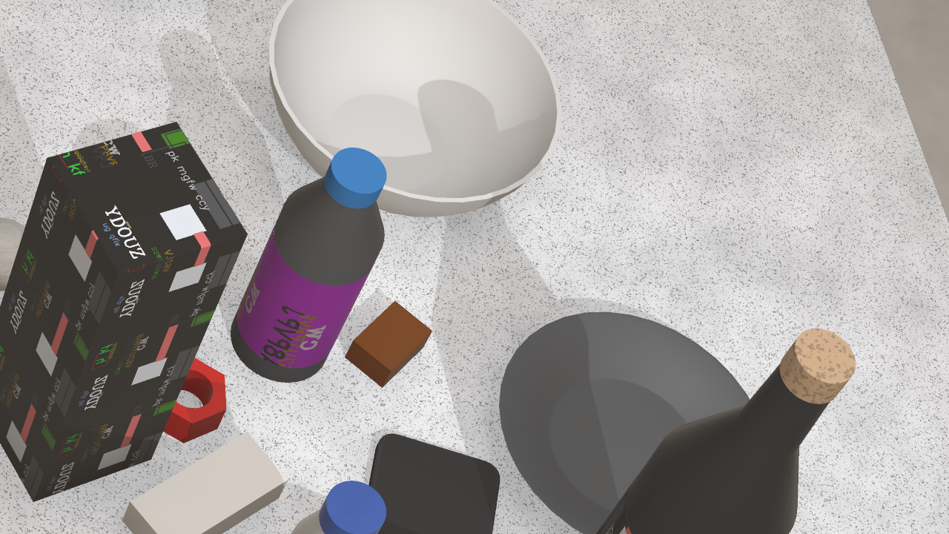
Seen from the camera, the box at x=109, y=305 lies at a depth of 1.2 m.
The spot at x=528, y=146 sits 1.5 m from the camera.
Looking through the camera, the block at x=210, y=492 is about 1.3 m away.
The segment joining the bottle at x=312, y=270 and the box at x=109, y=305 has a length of 0.2 m.
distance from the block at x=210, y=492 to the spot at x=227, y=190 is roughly 0.2 m
